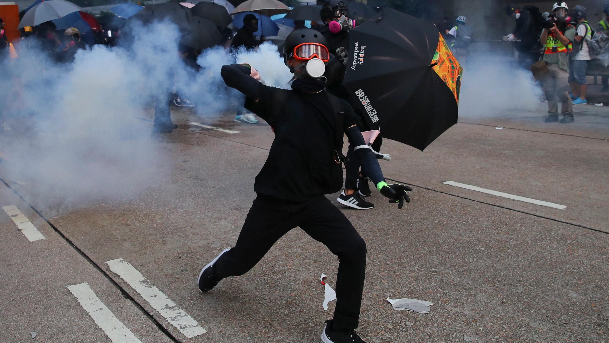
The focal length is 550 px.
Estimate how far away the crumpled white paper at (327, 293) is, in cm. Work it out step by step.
Edges: (322, 273), (326, 310)
Actual span ≈ 23.4 cm
Span in pixels = √((326 - 322)² + (310 - 273)²) = 37 px
Distance from the camera = focal length · actual span / span in pixels = 550 · 23.4 / 37 = 347.8 cm
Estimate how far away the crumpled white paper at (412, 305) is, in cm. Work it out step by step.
Edges: (386, 299), (433, 304)
Actual span ≈ 28.4 cm
Span in pixels = √((433 - 386)² + (304 - 299)²) = 47 px
Distance from the camera = focal length · actual span / span in pixels = 550 · 28.4 / 47 = 332.3 cm
